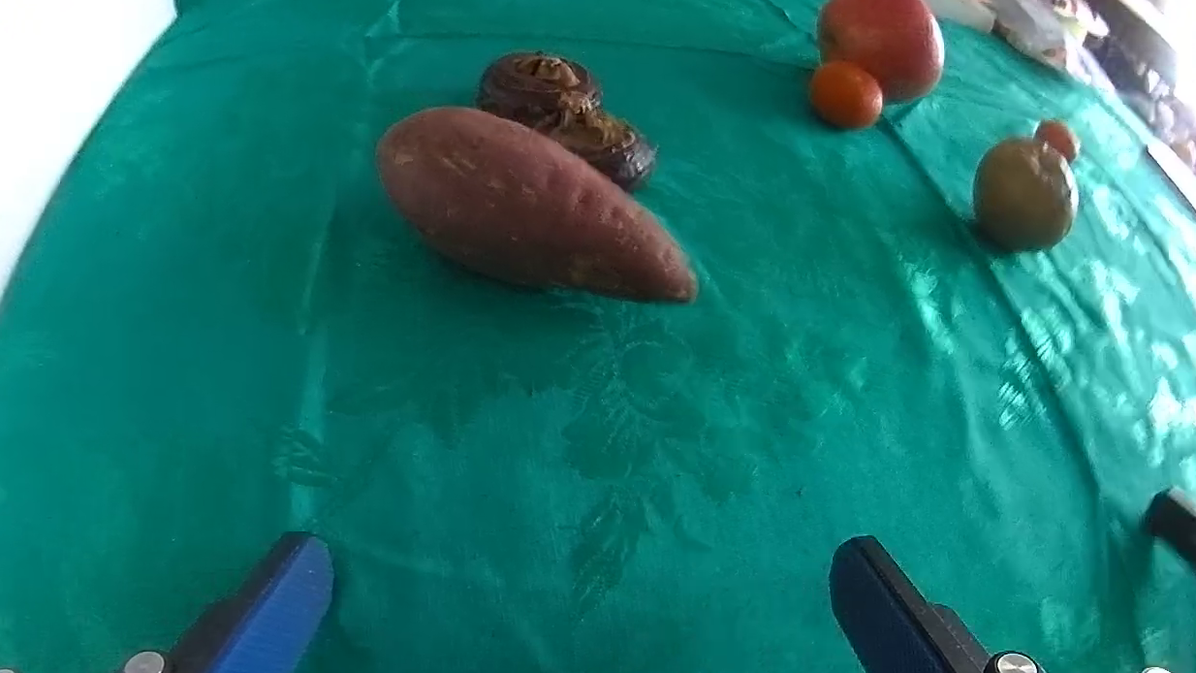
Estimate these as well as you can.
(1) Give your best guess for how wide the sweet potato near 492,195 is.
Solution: 0.036 meters, roughly.
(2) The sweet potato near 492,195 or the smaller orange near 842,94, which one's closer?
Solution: The sweet potato.
